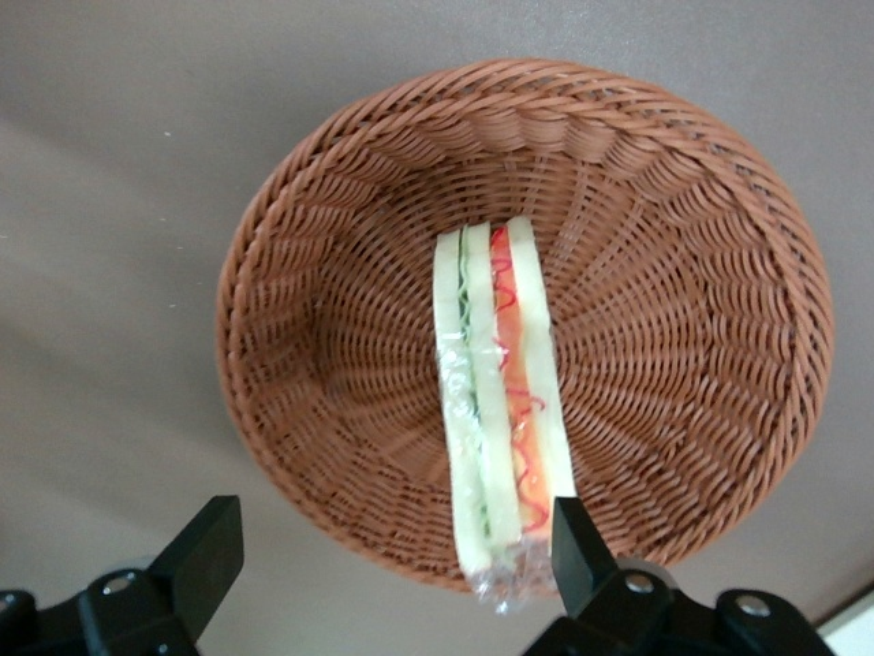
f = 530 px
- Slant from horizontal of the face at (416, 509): 57°
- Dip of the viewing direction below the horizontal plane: 64°
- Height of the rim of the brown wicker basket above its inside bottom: 4.4 centimeters
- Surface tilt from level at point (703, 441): 62°
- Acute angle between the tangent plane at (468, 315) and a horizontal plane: 43°
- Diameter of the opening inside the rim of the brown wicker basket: 26.6 centimeters
